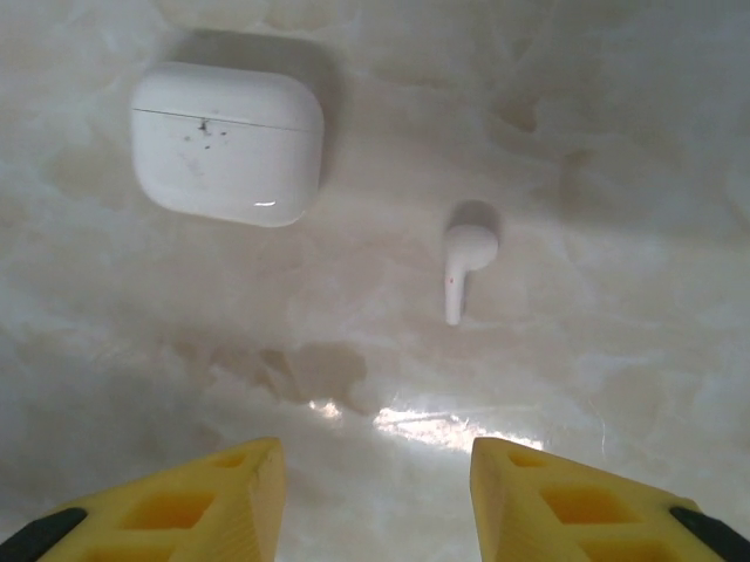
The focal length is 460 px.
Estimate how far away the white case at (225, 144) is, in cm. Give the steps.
Actual size ≈ 5.7 cm
Edges: (132, 133), (320, 156)
Apparent size = √((320 − 132)² + (156 − 133)²) = 189 px
Distance from the camera = focal length × actual size ÷ apparent size = 460 × 5.7 ÷ 189 = 13.9 cm
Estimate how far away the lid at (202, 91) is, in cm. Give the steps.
Actual size ≈ 5.4 cm
Edges: (139, 84), (319, 106)
Apparent size = √((319 − 139)² + (106 − 84)²) = 181 px
Distance from the camera = focal length × actual size ÷ apparent size = 460 × 5.4 ÷ 181 = 13.7 cm
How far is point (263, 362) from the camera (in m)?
0.172
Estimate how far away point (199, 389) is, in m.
0.181
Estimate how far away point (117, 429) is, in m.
0.195
